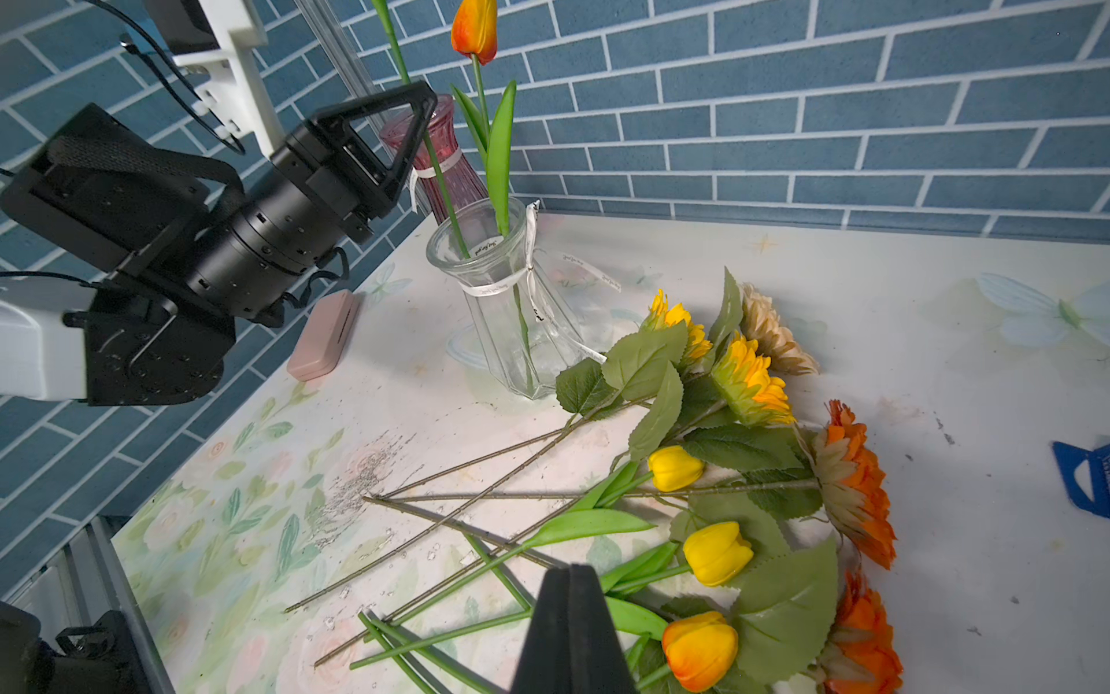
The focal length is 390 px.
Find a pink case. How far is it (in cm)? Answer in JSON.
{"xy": [318, 353], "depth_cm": 58.4}
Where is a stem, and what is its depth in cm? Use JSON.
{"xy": [387, 654], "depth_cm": 32.5}
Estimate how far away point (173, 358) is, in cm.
24.9
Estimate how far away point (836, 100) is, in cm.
39.4
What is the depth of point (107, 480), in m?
0.559
